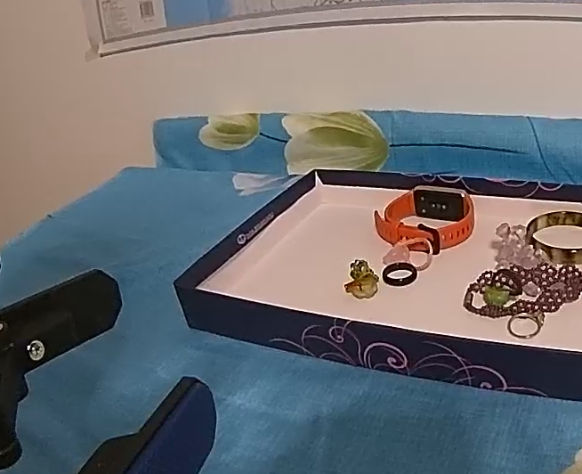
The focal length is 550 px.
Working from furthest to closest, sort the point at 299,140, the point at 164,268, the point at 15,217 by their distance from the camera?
the point at 15,217
the point at 299,140
the point at 164,268

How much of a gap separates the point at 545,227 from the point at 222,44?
42.0 centimetres

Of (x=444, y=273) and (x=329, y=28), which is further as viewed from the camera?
(x=329, y=28)

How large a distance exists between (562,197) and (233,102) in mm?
403

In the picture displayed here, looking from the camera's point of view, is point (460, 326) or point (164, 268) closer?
point (460, 326)

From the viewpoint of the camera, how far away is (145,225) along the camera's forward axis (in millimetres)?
494

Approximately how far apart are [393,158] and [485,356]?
32.1 centimetres

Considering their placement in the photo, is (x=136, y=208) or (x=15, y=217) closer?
(x=136, y=208)

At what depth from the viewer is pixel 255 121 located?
606 millimetres

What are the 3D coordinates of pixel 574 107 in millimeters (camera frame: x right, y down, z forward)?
(249, -118, 430)

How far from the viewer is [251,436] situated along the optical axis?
0.827 feet

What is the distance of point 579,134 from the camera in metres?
0.421

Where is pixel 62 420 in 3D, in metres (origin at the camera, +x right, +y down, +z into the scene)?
(-0.136, 0.101, 0.282)

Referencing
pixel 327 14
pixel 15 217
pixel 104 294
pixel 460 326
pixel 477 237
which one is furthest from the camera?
pixel 15 217

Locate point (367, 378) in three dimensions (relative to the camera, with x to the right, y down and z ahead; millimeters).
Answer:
(37, 72, 270)

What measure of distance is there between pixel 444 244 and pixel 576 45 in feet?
0.744

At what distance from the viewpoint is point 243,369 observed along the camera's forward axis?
0.297 m

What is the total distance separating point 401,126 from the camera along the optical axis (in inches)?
20.20

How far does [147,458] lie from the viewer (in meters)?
0.087

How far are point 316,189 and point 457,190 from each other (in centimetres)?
12.6

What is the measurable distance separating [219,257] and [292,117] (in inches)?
10.32

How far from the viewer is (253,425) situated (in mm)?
259

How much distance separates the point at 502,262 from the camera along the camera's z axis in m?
0.331
